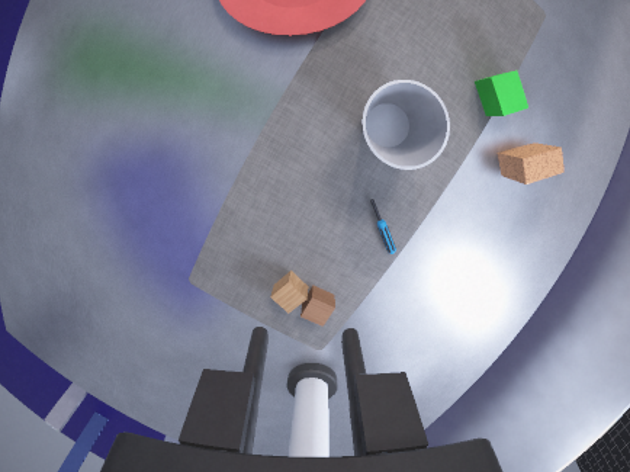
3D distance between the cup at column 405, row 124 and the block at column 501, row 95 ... 13.1cm
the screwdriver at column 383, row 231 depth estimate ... 39.6cm
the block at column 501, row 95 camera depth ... 29.6cm
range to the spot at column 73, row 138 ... 36.7cm
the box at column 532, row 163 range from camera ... 30.6cm
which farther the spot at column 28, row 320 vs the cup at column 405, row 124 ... the spot at column 28, row 320
